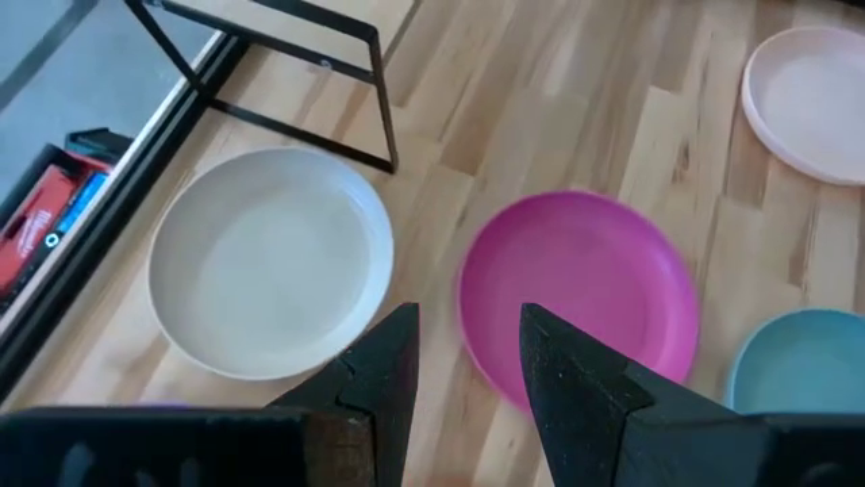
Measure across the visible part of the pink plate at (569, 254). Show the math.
Physical size: about 19.5 cm
Edge pixels: (460, 316), (687, 274)
Apparent size = sqrt((687 - 460)^2 + (316 - 274)^2) = 231 px
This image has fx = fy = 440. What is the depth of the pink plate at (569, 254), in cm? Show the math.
Depth = focal length * physical size / apparent size = 440 * 19.5 / 231 = 37.1 cm
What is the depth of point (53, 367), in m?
0.35
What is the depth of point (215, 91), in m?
0.44
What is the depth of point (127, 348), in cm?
35.8
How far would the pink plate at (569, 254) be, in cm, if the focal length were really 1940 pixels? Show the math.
Depth = focal length * physical size / apparent size = 1940 * 19.5 / 231 = 163.8 cm
